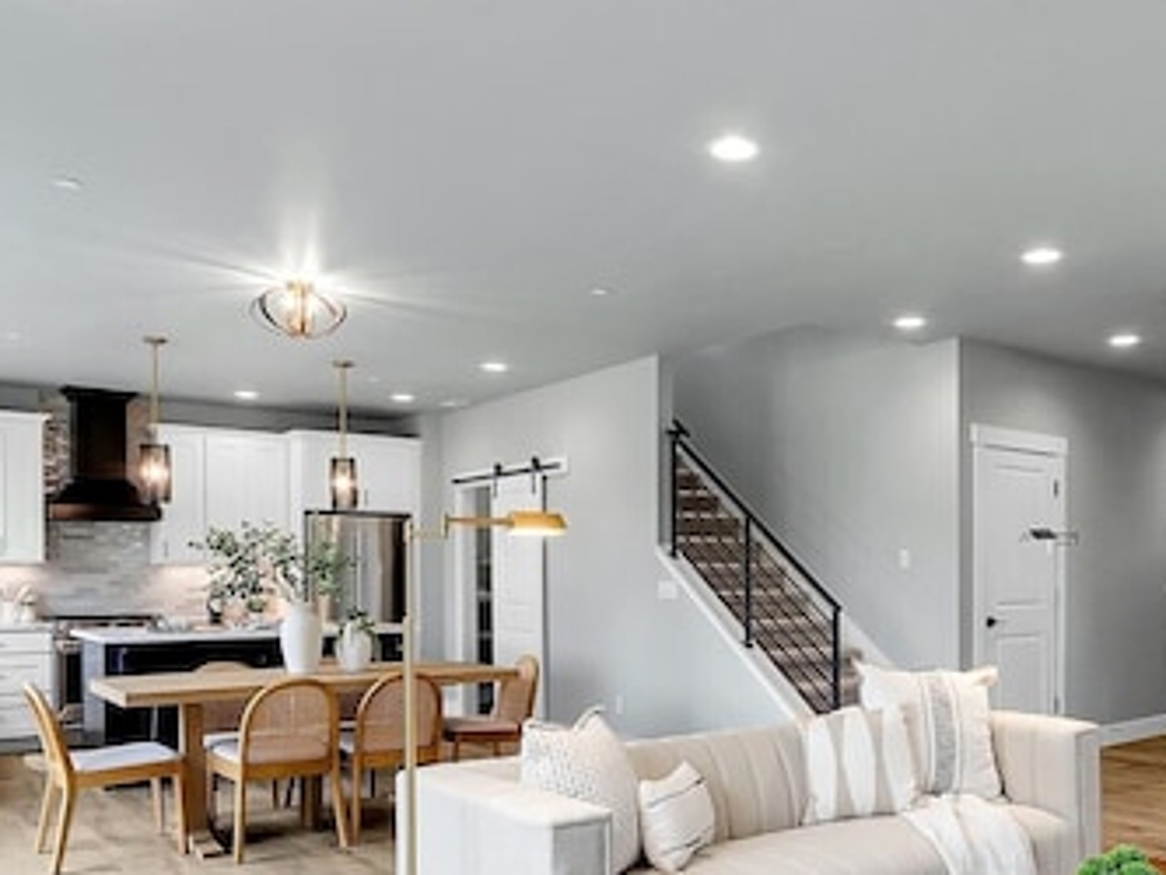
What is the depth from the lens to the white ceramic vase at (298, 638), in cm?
571.5
